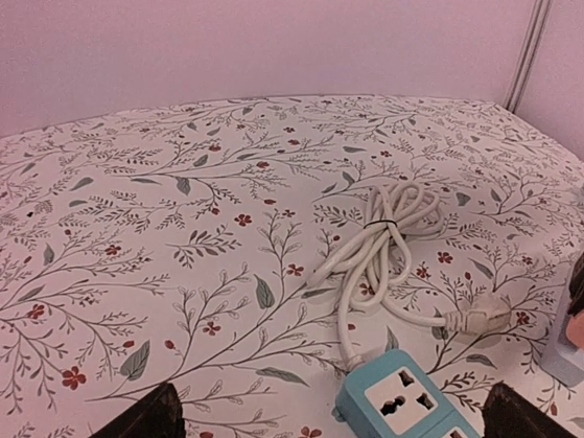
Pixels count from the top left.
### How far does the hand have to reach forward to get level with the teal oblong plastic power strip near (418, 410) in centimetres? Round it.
6 cm

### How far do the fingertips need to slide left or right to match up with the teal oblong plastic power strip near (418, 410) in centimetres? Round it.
Right: 5 cm

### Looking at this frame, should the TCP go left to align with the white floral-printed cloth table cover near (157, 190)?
Yes

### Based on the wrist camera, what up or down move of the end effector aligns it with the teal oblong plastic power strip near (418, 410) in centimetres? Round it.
Down: 9 cm

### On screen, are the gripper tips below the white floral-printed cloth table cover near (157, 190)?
Yes

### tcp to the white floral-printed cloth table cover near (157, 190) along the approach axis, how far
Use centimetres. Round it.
27 cm

